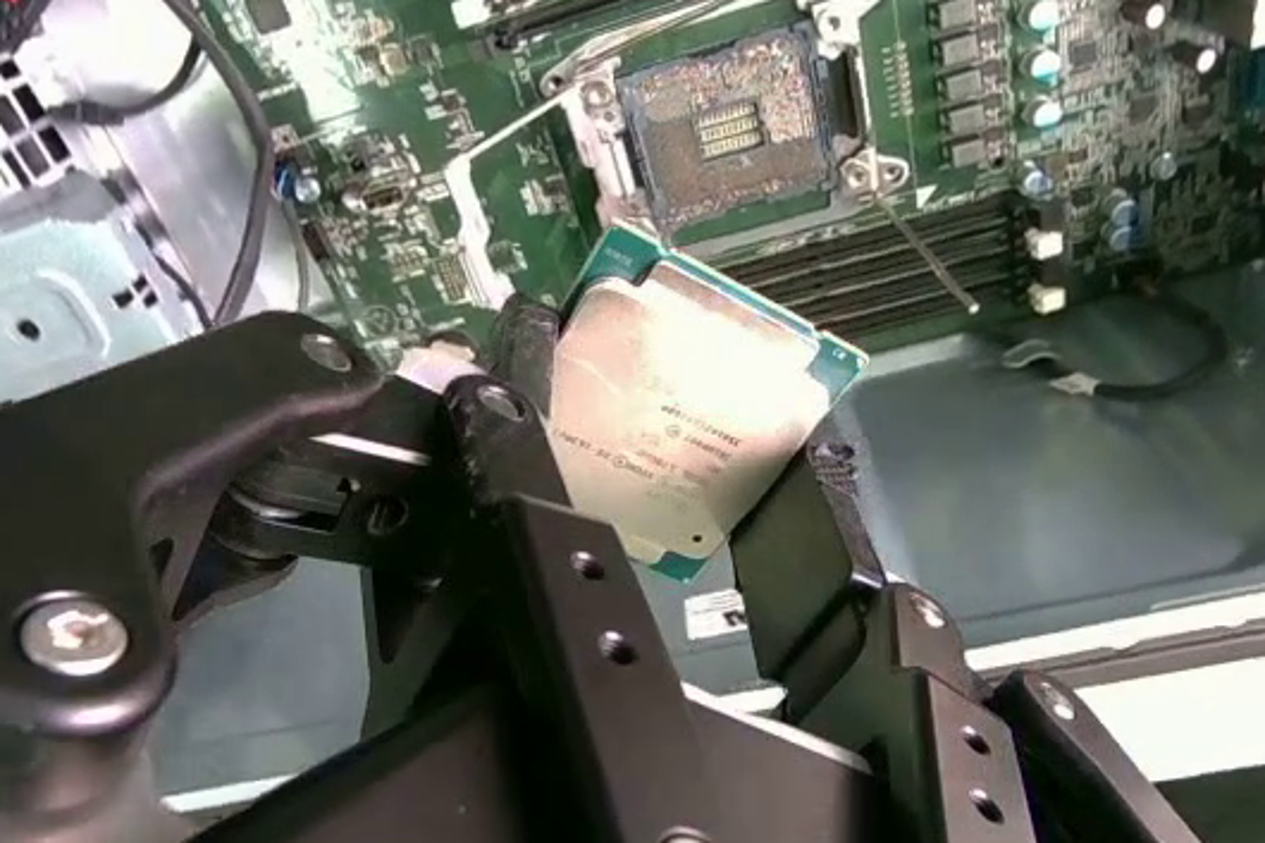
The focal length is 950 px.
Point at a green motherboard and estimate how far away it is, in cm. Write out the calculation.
Location: (760, 82)
Edge pixels: (275, 131), (1263, 131)
Apparent size = 1263 − 275 = 988 px
Real size ≈ 30.3 cm
Depth = focal length × real size ÷ apparent size = 950 × 30.3 ÷ 988 = 29.1 cm
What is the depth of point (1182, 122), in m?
0.287
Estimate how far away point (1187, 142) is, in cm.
29.1
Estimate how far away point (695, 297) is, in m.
0.138
